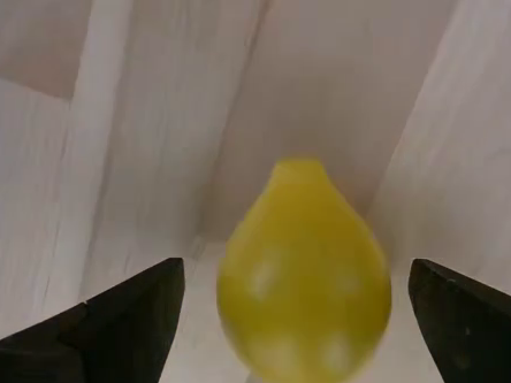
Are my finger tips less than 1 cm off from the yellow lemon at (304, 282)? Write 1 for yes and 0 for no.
0
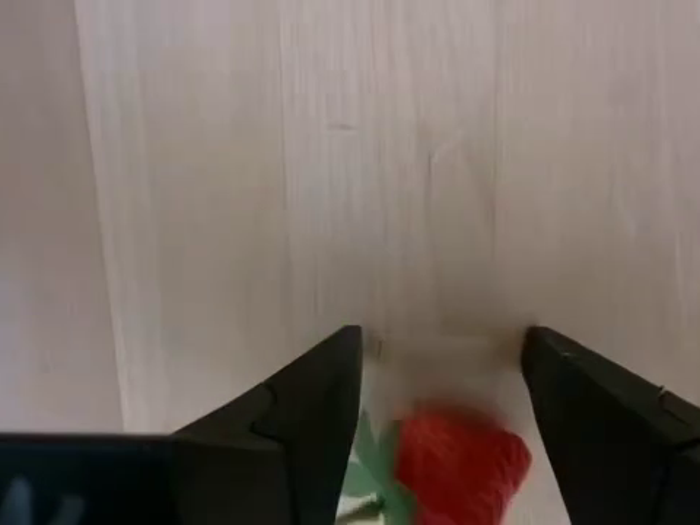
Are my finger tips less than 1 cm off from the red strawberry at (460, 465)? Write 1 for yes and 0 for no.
0
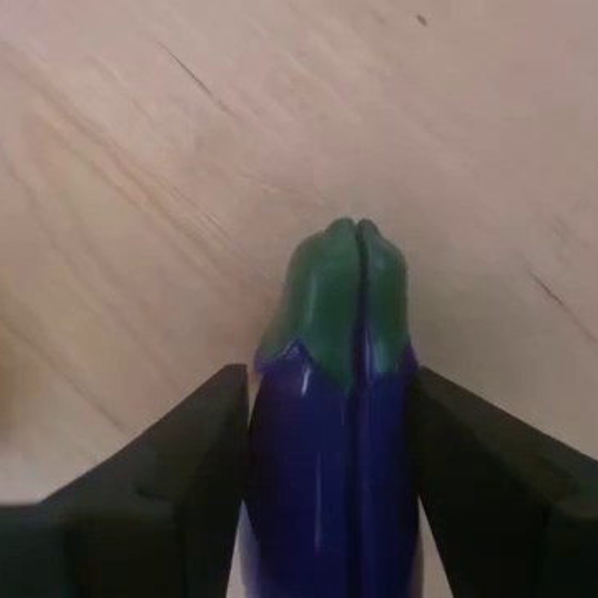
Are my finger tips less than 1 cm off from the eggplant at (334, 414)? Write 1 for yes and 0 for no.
0
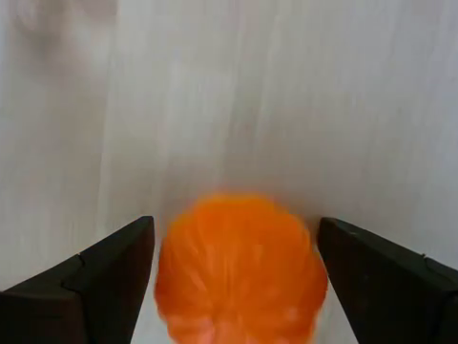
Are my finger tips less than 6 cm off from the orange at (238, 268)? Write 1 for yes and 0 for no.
1
